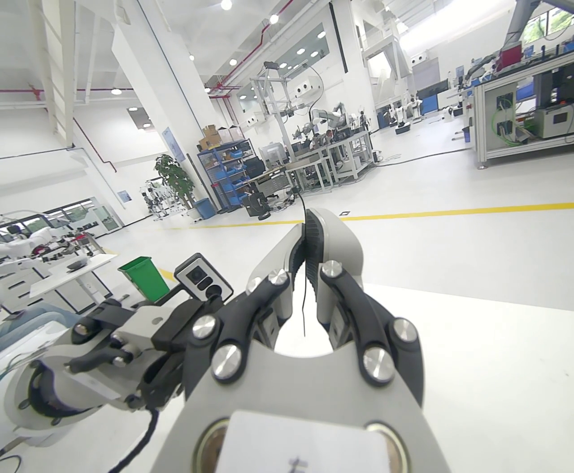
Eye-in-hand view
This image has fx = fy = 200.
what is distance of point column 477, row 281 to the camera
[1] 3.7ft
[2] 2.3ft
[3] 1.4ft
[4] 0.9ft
1
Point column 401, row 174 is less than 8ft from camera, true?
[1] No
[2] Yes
1
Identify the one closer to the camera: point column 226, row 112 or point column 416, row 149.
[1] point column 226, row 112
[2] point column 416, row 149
2
